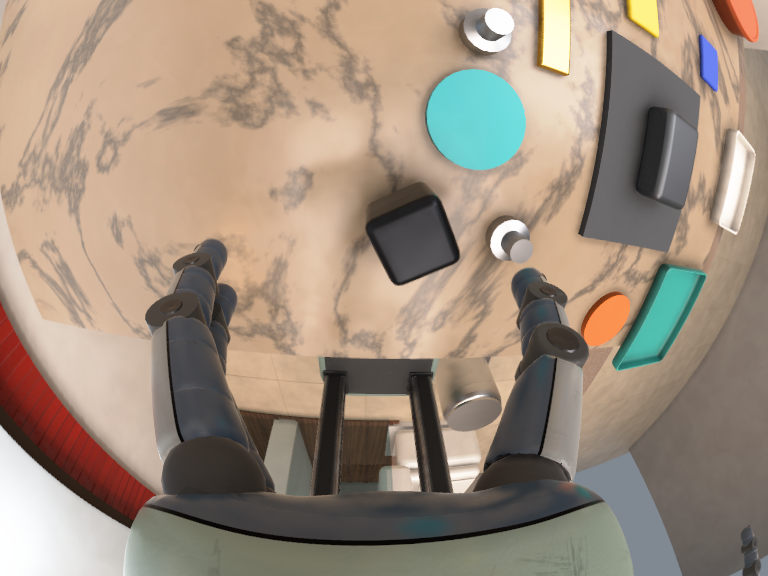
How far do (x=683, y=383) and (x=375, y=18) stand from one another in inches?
173.35

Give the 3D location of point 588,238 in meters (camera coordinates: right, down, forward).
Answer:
(0.198, -0.048, 0.233)

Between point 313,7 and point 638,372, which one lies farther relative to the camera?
point 638,372

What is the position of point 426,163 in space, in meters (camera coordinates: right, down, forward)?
(0.031, -0.091, 0.200)

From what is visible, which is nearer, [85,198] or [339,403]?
[85,198]

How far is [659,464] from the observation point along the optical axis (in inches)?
85.41

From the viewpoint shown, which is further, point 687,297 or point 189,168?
point 687,297

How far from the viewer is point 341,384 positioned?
3.557 ft

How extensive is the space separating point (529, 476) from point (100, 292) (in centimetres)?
43.0

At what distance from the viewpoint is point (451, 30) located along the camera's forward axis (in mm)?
146

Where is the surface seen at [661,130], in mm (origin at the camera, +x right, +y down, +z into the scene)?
(240, -136, 144)

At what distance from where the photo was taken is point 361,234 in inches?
8.94

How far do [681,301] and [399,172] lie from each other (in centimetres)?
46.2

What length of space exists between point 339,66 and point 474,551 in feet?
0.762

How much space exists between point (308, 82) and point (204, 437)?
212mm

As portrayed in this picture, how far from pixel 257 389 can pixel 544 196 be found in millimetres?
1771

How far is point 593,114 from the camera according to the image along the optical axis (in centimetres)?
17.2

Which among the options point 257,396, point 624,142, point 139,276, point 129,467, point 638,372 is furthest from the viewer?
point 638,372

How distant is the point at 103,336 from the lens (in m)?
0.867

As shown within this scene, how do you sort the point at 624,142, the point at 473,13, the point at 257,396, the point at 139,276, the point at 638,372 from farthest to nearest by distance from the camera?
the point at 638,372, the point at 257,396, the point at 139,276, the point at 624,142, the point at 473,13

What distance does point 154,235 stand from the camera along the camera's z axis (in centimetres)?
21.4

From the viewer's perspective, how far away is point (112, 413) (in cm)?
85.1

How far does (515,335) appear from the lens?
28.9cm
